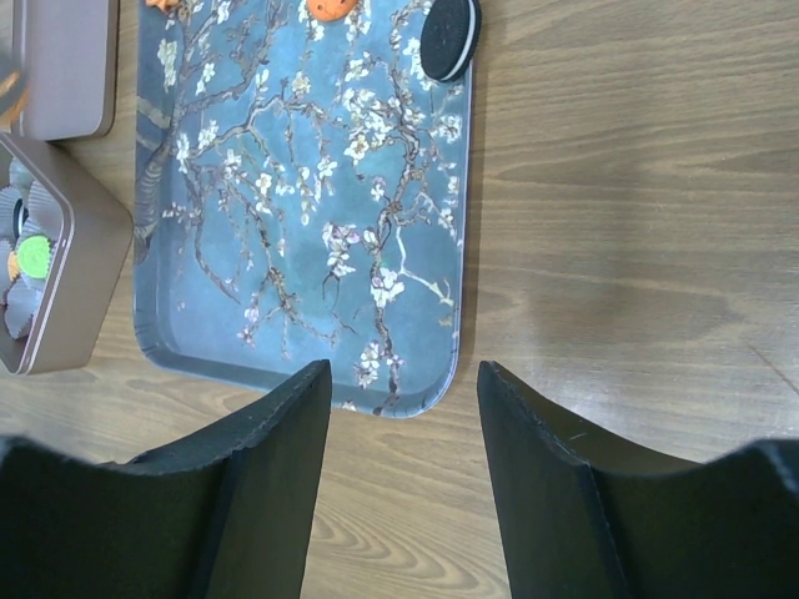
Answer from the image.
Can you tell how far the black cookie at column 451, row 30 is from the camera? [cm] Round it. Number only.
Answer:
26
gripper pushed 40cm where it points... still short of the blue-grey floral rectangular tray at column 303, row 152?
Answer:
No
Could you tell me how far to the left or right the blue-grey floral rectangular tray is from the fingers? [cm] Round it. Number only. Count right as positive.
Answer:
-7
Align with the black cookie at column 451, row 30: left or right?
Answer:
right
